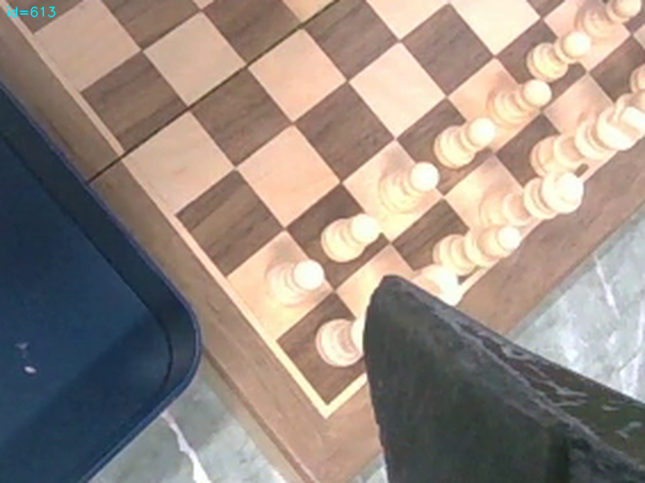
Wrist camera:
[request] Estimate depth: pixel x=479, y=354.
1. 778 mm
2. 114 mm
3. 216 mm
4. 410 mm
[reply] 2
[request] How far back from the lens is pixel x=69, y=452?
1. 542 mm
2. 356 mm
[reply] 2
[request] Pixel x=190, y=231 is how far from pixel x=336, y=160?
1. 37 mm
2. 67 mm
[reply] 2
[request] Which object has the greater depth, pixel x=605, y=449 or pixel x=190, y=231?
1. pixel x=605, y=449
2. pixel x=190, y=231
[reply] 2
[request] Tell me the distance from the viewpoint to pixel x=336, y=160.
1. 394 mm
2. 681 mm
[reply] 1
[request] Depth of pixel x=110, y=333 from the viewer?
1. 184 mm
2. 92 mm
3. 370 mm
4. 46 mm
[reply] 3
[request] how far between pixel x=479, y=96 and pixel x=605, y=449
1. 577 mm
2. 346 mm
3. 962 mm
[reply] 2
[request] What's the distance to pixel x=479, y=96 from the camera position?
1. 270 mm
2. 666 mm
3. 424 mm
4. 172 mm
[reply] 3
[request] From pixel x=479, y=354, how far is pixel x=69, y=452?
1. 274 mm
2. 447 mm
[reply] 1
